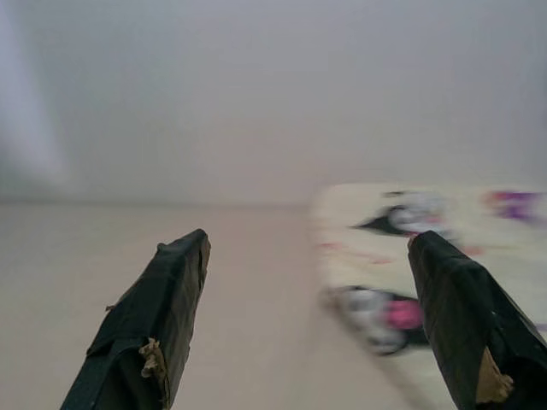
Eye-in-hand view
distance from camera to the spot at (x=499, y=67)?
[A] 30.8 in [B] 44.7 in [C] 21.2 in
=> A
I need to know which of the spot at (x=467, y=313) and the spot at (x=421, y=259) is farther from the camera.
[A] the spot at (x=467, y=313) [B] the spot at (x=421, y=259)
=> B
What's the depth of the spot at (x=226, y=111) in this frame?
[A] 12.1 in [B] 24.2 in [C] 17.1 in [D] 34.3 in
=> D
The spot at (x=443, y=284) is it farther from camera than the spot at (x=493, y=100)?
[A] Yes [B] No
=> B
what is distance of the spot at (x=272, y=234) to the camera
[A] 32.6 in [B] 66.4 in
=> A
